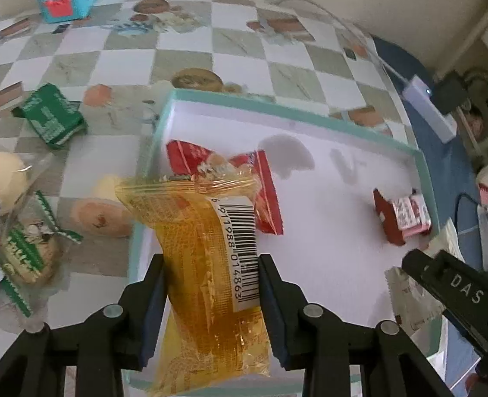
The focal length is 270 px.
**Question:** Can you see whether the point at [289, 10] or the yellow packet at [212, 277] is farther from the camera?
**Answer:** the point at [289, 10]

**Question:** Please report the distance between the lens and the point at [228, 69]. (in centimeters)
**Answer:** 27 cm

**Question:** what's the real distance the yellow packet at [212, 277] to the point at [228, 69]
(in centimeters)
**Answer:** 24 cm

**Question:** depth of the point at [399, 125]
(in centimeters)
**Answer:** 31 cm

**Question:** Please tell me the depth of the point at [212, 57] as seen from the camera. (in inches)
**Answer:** 11 in

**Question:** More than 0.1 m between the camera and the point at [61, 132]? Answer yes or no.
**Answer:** yes

